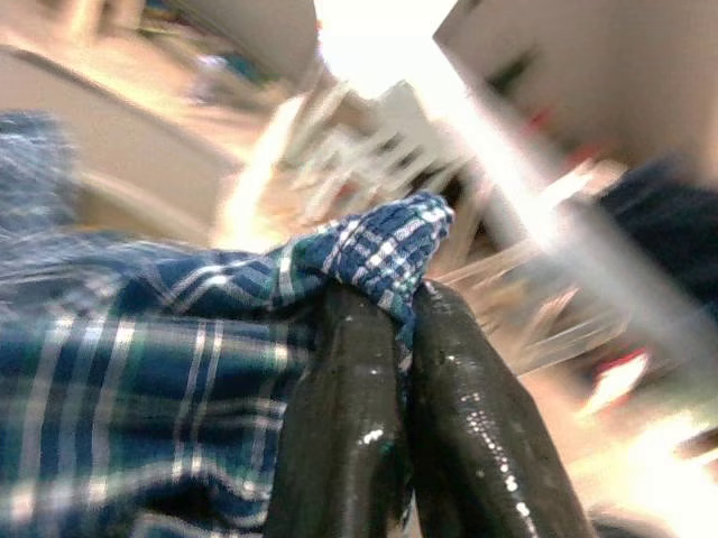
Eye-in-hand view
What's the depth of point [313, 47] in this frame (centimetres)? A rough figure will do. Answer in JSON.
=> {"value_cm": 69}
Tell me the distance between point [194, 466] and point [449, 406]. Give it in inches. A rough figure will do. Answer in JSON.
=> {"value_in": 2}
